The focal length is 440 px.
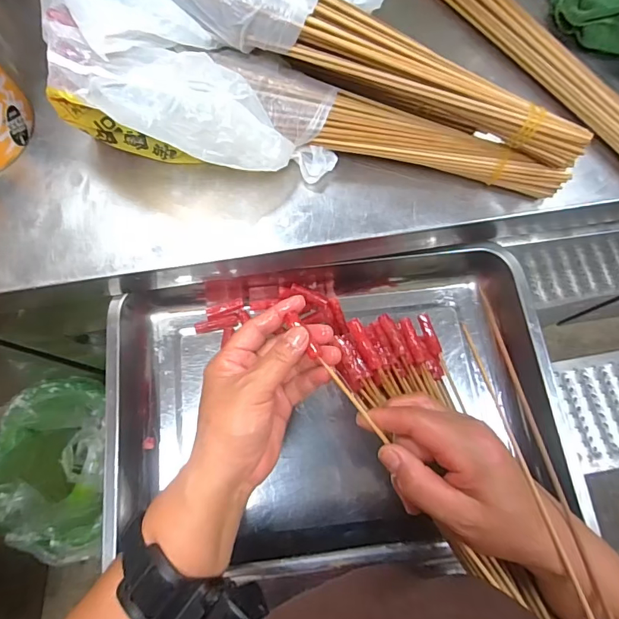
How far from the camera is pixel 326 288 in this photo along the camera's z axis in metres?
0.463

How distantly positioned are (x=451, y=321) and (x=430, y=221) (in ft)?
0.448

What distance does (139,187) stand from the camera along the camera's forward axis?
366mm

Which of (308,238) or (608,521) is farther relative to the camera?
(608,521)

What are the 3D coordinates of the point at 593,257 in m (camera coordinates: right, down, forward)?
(0.780, -0.156, 1.253)

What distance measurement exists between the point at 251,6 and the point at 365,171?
15.5 cm

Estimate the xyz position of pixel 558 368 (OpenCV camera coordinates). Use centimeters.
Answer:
(62.7, 13.6, 117.9)

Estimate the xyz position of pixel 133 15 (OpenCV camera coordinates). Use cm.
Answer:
(-12.2, -20.5, 27.4)

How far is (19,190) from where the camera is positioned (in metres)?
0.366

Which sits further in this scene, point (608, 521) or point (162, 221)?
point (608, 521)

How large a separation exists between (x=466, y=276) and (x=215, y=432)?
12.09 inches

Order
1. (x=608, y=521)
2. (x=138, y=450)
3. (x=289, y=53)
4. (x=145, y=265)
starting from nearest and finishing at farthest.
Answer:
1. (x=289, y=53)
2. (x=145, y=265)
3. (x=138, y=450)
4. (x=608, y=521)

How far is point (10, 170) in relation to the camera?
370 millimetres

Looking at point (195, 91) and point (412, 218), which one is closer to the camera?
point (195, 91)

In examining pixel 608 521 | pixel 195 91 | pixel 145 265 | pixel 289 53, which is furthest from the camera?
pixel 608 521

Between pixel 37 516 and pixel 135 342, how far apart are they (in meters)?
0.500

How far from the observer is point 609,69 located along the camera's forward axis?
0.415 metres

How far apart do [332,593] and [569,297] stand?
1136 millimetres

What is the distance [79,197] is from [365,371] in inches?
11.25

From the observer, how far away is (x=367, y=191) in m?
0.367

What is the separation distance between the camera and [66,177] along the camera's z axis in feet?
1.207

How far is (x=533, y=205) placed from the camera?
37.1 cm

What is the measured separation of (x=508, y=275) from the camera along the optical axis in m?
0.434
